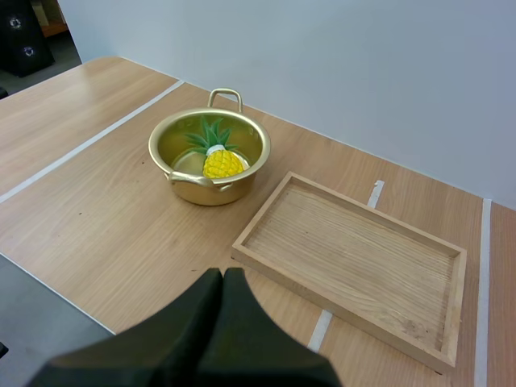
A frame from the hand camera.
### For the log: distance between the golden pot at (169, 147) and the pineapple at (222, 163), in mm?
100

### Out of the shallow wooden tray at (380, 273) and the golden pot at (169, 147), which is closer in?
shallow wooden tray

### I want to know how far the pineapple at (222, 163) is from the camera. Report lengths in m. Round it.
0.42

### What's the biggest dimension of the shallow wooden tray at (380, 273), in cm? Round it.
26

